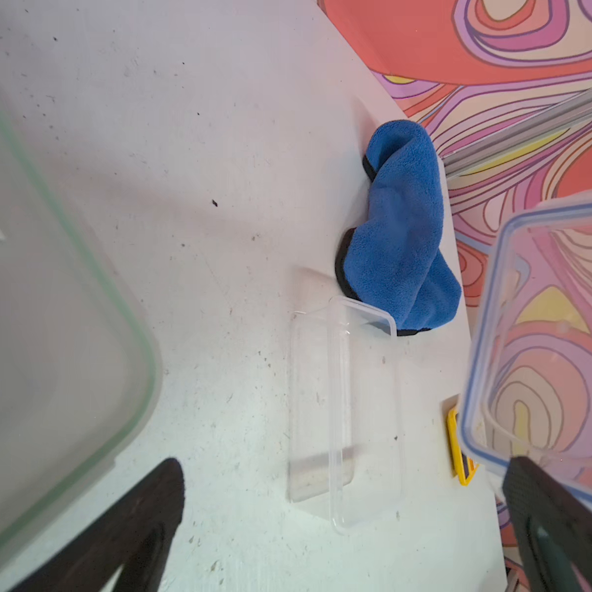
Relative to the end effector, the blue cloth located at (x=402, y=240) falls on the right.
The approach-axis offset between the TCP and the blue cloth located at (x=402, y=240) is 29.0 centimetres.
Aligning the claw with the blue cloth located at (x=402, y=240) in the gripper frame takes 6.5 centimetres right and 3.1 centimetres down.
